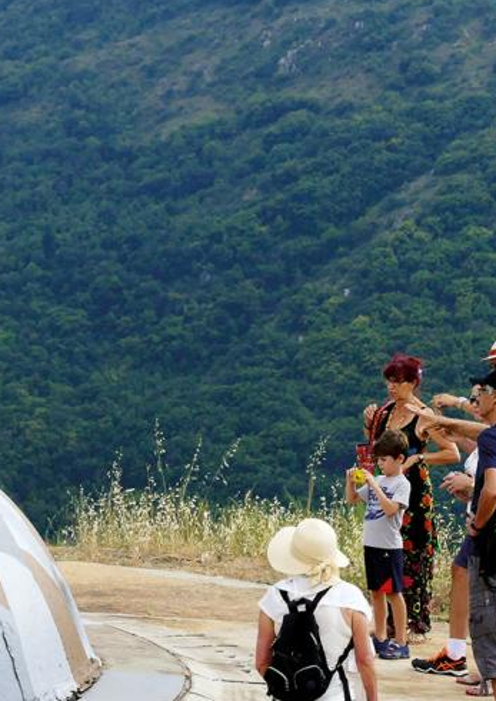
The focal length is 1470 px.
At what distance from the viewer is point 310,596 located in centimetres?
464

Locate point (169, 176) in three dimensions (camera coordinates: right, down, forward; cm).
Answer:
(-291, -644, 5472)

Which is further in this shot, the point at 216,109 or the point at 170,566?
the point at 216,109

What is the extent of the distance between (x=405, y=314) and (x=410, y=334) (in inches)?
54.1

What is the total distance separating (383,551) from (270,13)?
2354 inches

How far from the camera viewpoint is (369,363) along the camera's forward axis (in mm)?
35469

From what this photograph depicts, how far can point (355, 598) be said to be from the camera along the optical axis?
4671mm

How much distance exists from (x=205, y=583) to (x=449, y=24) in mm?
48009

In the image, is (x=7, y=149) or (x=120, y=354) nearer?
(x=120, y=354)

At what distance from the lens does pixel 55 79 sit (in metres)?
67.0

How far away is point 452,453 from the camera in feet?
27.8

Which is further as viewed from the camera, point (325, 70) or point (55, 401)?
point (325, 70)

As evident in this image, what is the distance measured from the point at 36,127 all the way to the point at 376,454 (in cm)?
5596

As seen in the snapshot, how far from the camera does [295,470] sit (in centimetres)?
2920

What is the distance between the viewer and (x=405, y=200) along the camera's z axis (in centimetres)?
4485

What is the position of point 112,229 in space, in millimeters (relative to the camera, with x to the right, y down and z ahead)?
(-4796, -4284, 52085)

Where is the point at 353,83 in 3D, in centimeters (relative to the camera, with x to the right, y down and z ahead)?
(393, -996, 5567)

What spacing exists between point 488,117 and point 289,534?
4418 cm

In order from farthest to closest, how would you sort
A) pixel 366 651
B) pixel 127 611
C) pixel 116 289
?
pixel 116 289 > pixel 127 611 > pixel 366 651

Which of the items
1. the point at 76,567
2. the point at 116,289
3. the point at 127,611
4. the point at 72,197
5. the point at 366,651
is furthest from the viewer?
the point at 72,197

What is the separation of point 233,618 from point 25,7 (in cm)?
6826

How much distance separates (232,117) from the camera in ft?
188

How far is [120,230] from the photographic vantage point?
5162cm
